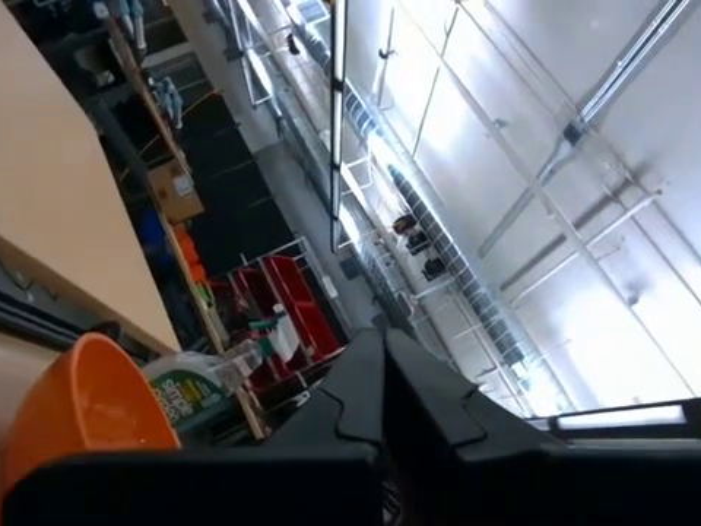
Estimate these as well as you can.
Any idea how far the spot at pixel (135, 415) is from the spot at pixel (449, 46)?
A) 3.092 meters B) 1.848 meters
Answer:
A
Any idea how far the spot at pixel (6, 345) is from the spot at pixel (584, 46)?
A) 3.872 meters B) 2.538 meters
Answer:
B
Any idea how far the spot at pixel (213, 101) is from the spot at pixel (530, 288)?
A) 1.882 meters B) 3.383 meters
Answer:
B
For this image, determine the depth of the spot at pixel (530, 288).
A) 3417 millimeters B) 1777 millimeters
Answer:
A
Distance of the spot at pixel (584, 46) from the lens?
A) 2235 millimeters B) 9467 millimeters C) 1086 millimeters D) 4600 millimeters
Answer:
A
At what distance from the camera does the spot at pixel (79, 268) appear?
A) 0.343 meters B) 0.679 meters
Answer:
B
